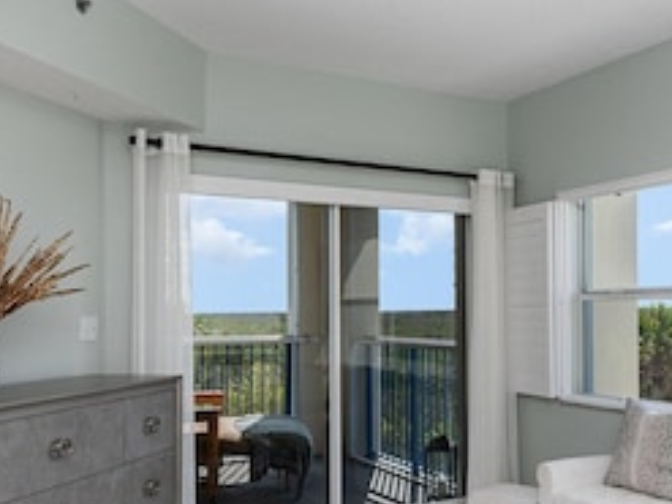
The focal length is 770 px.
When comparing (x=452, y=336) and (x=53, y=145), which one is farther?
(x=452, y=336)

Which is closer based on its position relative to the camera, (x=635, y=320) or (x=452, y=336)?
(x=635, y=320)

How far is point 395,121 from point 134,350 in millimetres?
2035

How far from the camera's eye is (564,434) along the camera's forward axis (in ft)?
14.5

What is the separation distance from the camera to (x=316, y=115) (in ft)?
14.9

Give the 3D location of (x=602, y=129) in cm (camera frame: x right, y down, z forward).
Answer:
(151, -69, 426)

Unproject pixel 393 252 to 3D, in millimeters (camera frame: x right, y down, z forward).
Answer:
(371, 7, 4769)

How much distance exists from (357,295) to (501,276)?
0.96 m

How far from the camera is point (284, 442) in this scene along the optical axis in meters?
4.46

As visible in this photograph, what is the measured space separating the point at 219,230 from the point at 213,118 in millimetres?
593

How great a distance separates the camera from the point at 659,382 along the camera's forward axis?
156 inches

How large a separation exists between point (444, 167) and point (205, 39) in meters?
1.65

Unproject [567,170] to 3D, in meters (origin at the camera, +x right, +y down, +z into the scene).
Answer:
(1.39, -0.48, 4.53)

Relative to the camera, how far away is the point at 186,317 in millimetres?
4016

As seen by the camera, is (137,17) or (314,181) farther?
(314,181)

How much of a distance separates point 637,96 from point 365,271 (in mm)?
1825

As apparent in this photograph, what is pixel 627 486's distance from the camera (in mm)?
3612

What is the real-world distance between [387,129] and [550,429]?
2.07 m

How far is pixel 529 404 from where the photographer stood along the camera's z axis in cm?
474

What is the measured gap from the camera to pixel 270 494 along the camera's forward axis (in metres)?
4.42

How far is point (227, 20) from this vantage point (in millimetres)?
3795
